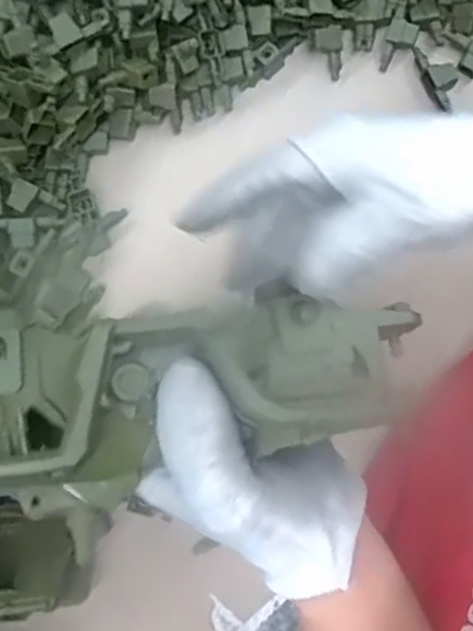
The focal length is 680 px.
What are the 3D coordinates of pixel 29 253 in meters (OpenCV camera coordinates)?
(-0.165, -0.051, 0.547)

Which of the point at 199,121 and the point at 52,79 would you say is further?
the point at 199,121

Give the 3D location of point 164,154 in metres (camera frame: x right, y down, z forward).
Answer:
(-0.063, -0.142, 0.585)

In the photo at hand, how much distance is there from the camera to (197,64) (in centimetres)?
56.1

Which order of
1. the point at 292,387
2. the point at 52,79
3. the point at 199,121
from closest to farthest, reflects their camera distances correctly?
the point at 292,387, the point at 52,79, the point at 199,121

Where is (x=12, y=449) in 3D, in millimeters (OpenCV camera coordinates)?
(-74, 44, 234)

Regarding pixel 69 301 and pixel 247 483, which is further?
pixel 69 301

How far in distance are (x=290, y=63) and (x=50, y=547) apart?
0.44 meters

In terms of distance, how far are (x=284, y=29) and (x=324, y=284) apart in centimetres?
41.0

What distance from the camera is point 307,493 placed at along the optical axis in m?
0.28

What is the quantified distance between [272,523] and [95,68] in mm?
419

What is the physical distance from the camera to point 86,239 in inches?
22.32

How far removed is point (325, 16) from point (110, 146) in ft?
0.71

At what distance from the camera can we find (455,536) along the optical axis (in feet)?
1.15

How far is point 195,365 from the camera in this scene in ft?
0.81

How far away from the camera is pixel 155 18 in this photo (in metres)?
0.56

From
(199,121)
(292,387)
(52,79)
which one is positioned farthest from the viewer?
(199,121)

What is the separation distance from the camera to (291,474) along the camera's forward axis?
0.28 m

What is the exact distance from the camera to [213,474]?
24.4cm

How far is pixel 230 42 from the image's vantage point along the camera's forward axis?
1.839ft

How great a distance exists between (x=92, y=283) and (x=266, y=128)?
0.675 ft

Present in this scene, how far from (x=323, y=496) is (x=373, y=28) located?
1.470 feet

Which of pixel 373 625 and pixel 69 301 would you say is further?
pixel 69 301
